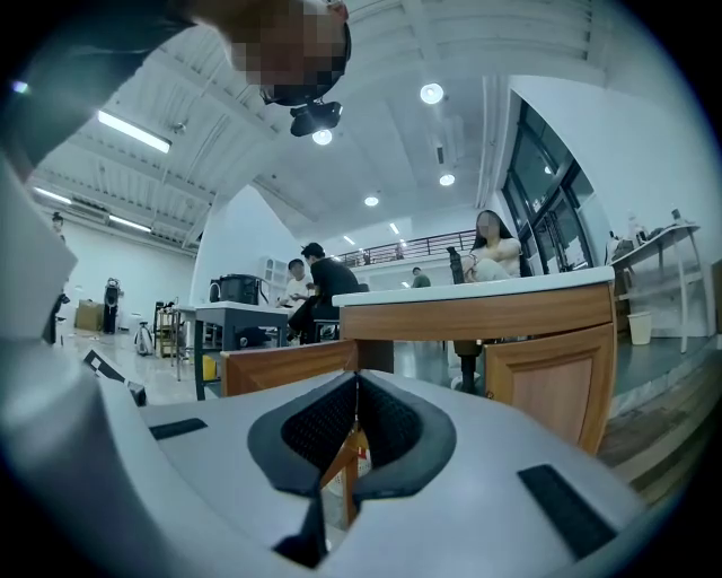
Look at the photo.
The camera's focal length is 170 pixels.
The estimated depth of the spot at pixel (346,148) from the camera is 425 cm.
The camera depth at the spot at pixel (353,338) is 35 cm.
Given the spot at pixel (248,282) and the spot at pixel (272,218), the farther one from the lens is the spot at pixel (272,218).
The distance between the lens and the spot at pixel (382,271) is 671 cm.
The direct distance between the spot at pixel (272,218) and the spot at pixel (382,271) works out to 436 cm.
From where the picture was taken, the spot at pixel (452,151) is about 383 cm away.
Taking depth into account, the spot at pixel (248,282) and the spot at pixel (353,338) are 241 cm apart.
The camera is separated from the spot at pixel (276,239) by 405 cm.
